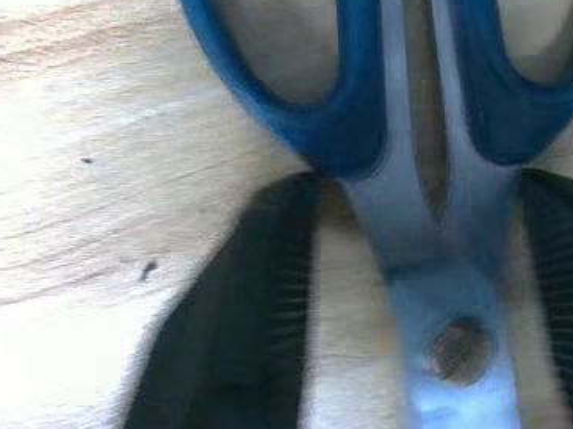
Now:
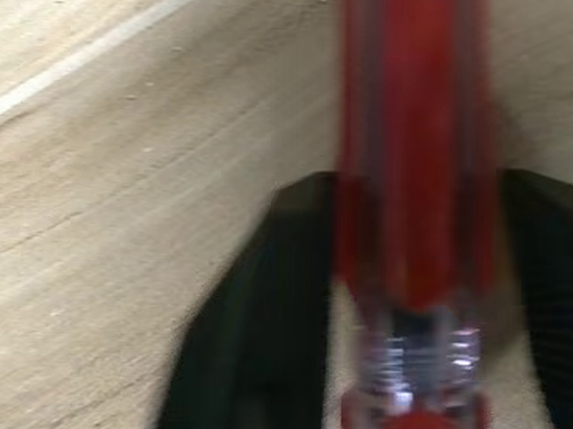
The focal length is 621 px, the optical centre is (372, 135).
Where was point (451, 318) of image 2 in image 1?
moved
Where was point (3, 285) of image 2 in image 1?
out of view
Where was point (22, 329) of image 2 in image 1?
out of view
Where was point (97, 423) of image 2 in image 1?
out of view
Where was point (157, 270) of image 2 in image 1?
out of view
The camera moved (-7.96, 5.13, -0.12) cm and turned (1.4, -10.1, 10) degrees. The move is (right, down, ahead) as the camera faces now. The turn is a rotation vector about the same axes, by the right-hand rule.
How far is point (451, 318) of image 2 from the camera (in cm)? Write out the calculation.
Same point in image 1: it moved, so can't triangulate
Estimated depth ≈ 9.3 cm
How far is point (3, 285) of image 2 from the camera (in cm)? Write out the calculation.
Same point in image 1: out of view, so can't triangulate
Estimated depth ≈ 12.3 cm
